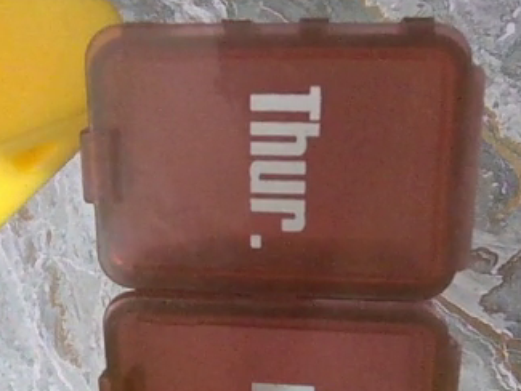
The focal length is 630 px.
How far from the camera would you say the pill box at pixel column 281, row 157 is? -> approx. 6.3 cm
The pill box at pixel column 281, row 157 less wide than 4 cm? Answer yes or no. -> yes
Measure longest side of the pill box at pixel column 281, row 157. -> approx. 4.1 cm
